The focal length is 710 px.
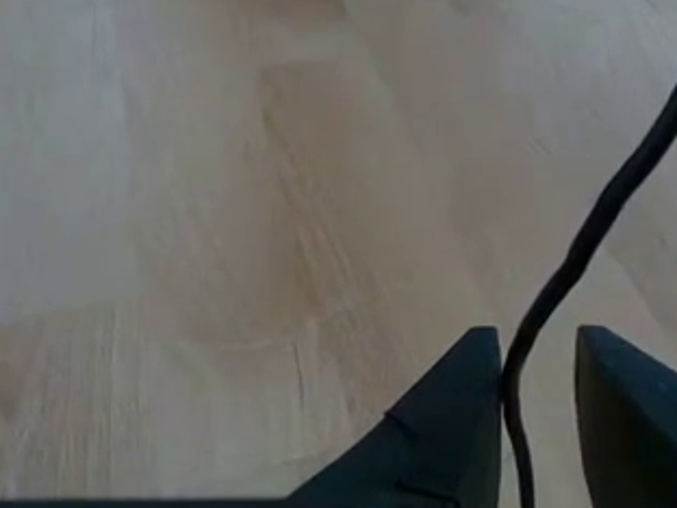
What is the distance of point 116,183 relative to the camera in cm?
22.5

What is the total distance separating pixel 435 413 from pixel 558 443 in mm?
100

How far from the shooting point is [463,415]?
7.4 centimetres

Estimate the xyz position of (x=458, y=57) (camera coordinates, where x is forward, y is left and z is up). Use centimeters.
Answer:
(26.3, -4.6, 7.5)

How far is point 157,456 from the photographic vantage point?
0.548 feet

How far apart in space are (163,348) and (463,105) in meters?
0.129

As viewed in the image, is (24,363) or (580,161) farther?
(580,161)

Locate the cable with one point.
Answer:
[517,374]

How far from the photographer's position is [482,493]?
7.0 cm

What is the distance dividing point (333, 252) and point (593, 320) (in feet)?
0.245

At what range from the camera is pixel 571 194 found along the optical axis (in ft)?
0.701

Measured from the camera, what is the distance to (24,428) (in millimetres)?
174

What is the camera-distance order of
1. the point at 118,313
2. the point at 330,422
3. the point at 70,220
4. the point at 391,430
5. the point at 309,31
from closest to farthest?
the point at 391,430 → the point at 330,422 → the point at 118,313 → the point at 70,220 → the point at 309,31

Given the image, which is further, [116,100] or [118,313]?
[116,100]

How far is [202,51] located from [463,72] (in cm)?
9.5

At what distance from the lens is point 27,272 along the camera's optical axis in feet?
0.668

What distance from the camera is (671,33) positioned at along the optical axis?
10.69 inches

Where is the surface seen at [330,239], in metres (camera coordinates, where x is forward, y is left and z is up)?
(0.206, 0.001, 0.004)
